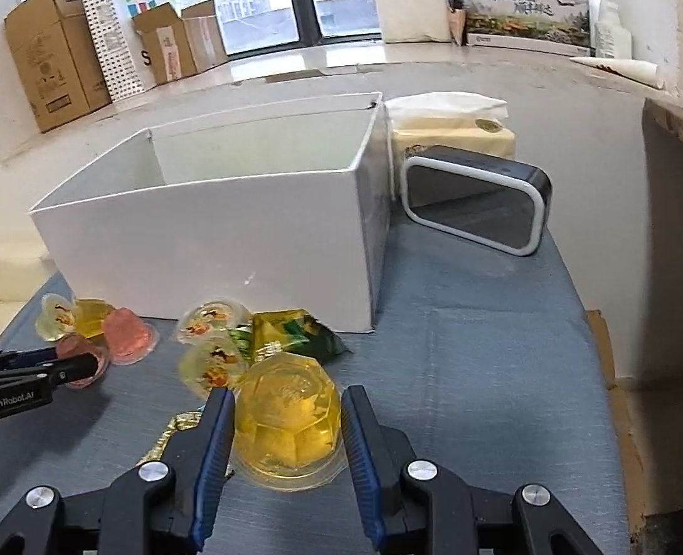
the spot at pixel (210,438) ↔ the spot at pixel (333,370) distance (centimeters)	16
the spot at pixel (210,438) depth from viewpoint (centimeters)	8
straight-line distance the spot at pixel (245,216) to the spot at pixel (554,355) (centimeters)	22
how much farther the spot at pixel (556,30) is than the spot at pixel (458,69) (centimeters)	14
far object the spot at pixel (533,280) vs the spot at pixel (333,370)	spot at pixel (533,280)
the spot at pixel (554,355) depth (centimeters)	23
